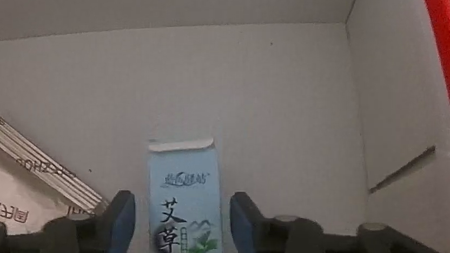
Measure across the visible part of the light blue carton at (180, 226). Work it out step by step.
Real span: about 2.9 cm
Edges: (150, 227), (220, 225)
Span in pixels = sqrt((220 - 150)^2 + (227 - 225)^2) = 70 px
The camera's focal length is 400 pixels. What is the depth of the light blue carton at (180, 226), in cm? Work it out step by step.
Depth = focal length * real span / span in pixels = 400 * 2.9 / 70 = 16.6 cm
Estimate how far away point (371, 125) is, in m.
0.178
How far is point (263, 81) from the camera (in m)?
0.214
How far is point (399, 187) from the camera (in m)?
0.141
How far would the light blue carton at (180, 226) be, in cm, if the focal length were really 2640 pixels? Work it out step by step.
Depth = focal length * real span / span in pixels = 2640 * 2.9 / 70 = 109.4 cm
